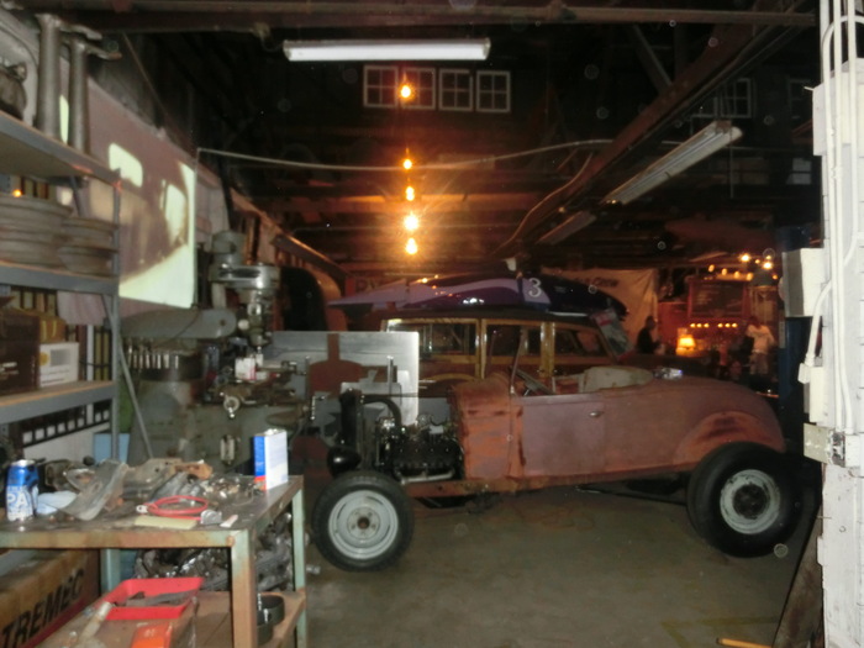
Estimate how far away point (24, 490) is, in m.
1.447
